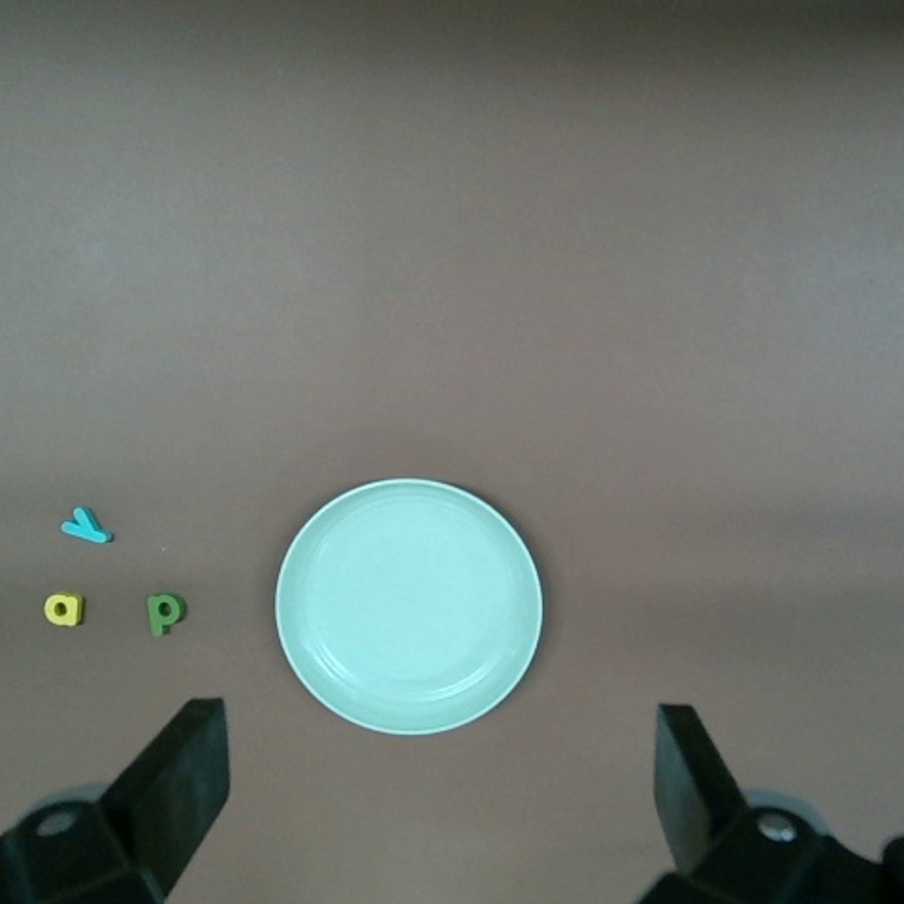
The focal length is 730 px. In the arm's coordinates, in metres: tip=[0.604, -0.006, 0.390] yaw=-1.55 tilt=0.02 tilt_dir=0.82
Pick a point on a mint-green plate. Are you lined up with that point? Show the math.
Mint-green plate: pixel (409, 588)
Going straight down, the gripper lands at: (482, 479)
Error right in the picture ≈ -0.058 m
Error up in the picture ≈ -0.084 m
Picture right, in the arm's axes = (cos(yaw), sin(yaw)) = (cos(-1.55), sin(-1.55)) = (0.021, -1.000)
Picture up, in the arm's axes = (-sin(yaw), cos(yaw)) = (1.000, 0.021)
Move = error right * picture right + error up * picture up = -0.058 * (0.021, -1.000) + (-0.084) * (1.000, 0.021) = (-0.085, 0.056) m
Target = tip + move = (0.604, -0.006) + (-0.085, 0.056) = (0.519, 0.050) m
Length of the move = sqrt((-0.085)^2 + 0.056^2) = 0.102 m
Lined up (within 0.02 m)? 0.102 >= 0.02, so no
